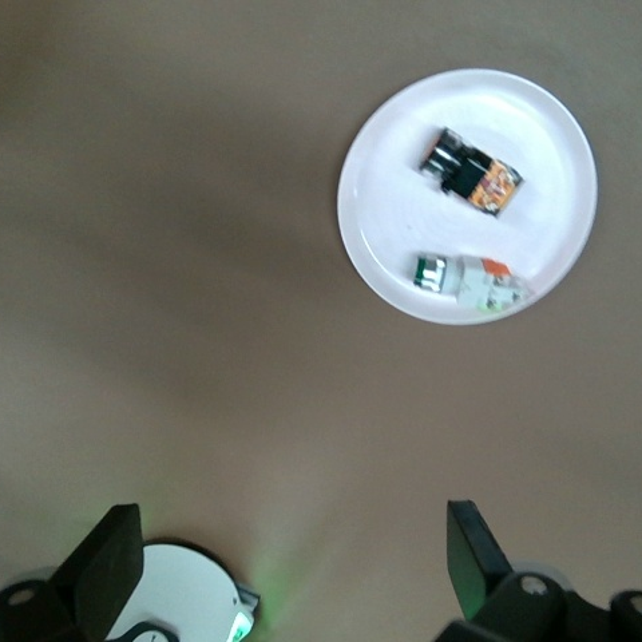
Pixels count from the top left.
Where does the white plate at (397, 217) sit relative to the end effector, in its frame, along all three axes? right by 7cm, then up by 11cm, then forward by 25cm
